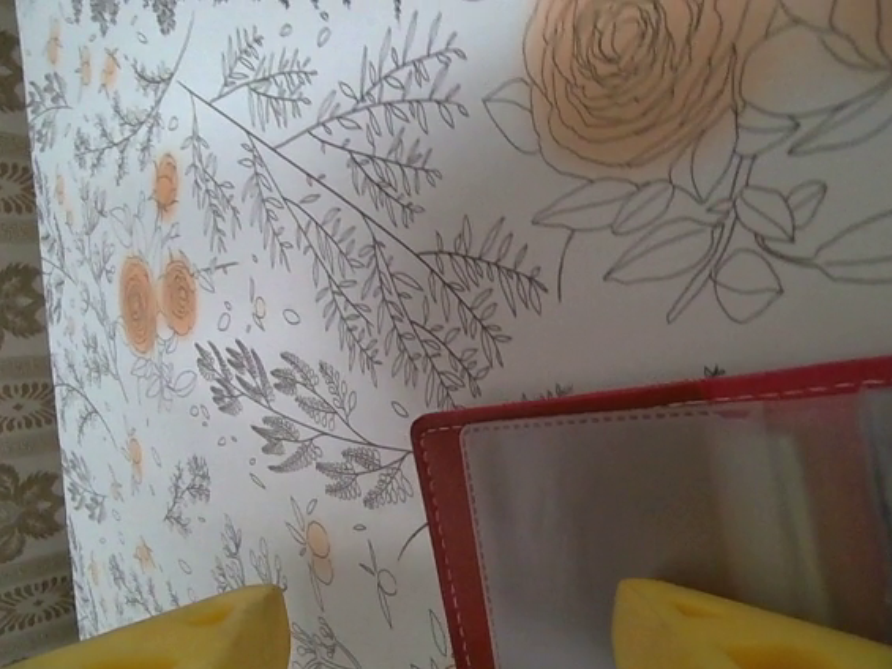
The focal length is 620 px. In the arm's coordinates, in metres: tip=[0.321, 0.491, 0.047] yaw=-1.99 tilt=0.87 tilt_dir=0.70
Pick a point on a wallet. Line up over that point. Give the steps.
Wallet: at (780, 493)
Where the gripper would land: (546, 565)
Gap right in the image ≈ 0.038 m
Gap up in the image ≈ 0.020 m
Image right, in the arm's axes = (cos(yaw), sin(yaw)) = (cos(-1.99), sin(-1.99)) = (-0.407, -0.913)
Image up, in the arm's axes = (-sin(yaw), cos(yaw)) = (0.913, -0.407)
Move = gap right × image right + gap up × image up = 0.038 × (-0.407, -0.913) + 0.020 × (0.913, -0.407) = (0.003, -0.043) m
Goal = tip + move = (0.321, 0.491) + (0.003, -0.043) = (0.324, 0.448) m
Length of the move = √(0.003² + (-0.043)²) = 0.043 m
Lined up already (within 0.02 m)? 0.043 ≥ 0.02, so no
